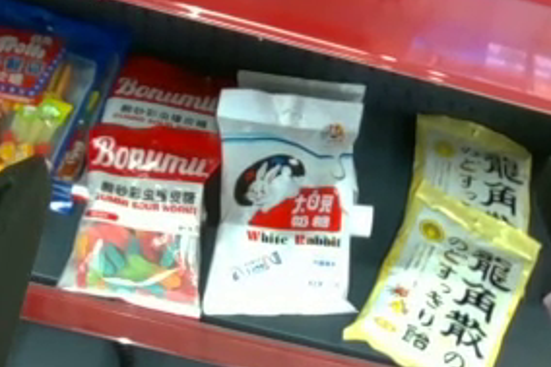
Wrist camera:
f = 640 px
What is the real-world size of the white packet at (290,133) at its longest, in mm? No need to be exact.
215 mm.
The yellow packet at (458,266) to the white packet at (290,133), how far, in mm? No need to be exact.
210 mm.
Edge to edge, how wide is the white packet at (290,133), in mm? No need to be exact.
121 mm.
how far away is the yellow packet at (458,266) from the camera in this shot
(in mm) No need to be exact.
620 mm.
